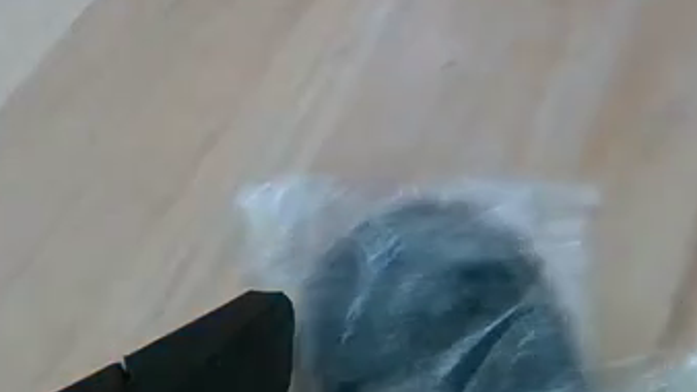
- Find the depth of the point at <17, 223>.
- 17.4 cm
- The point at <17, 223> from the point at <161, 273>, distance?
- 3.6 cm
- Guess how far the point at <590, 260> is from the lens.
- 20.0 cm
